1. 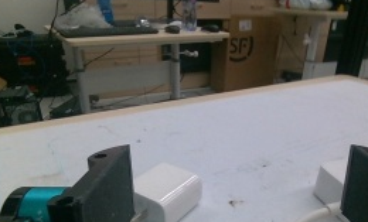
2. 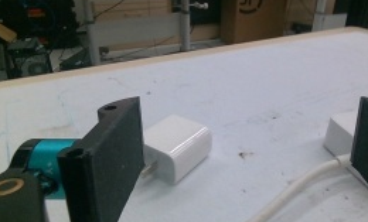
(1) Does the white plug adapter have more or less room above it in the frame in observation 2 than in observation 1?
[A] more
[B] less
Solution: B
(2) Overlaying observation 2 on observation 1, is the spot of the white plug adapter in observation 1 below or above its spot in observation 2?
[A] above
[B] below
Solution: B
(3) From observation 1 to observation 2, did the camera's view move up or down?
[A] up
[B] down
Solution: B
